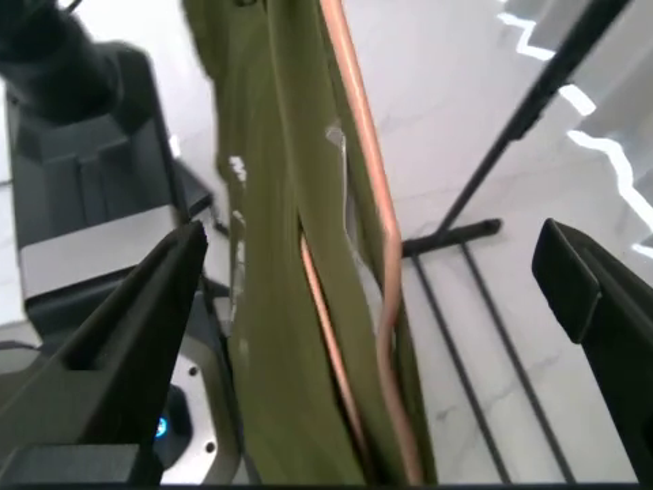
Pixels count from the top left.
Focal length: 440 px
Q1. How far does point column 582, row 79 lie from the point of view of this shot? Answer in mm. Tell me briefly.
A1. Along the camera's viewing axis, point column 582, row 79 is 1373 mm out.

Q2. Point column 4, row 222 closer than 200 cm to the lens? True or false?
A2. true

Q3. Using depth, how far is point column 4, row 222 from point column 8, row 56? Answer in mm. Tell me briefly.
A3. distance from point column 4, row 222 to point column 8, row 56 is roughly 937 mm

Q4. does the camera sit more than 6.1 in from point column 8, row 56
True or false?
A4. true

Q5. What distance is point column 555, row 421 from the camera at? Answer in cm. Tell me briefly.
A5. The camera is separated from point column 555, row 421 by 100.5 cm.

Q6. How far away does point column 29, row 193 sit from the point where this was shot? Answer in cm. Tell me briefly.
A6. Looking through the camera, point column 29, row 193 is about 41.4 cm away.

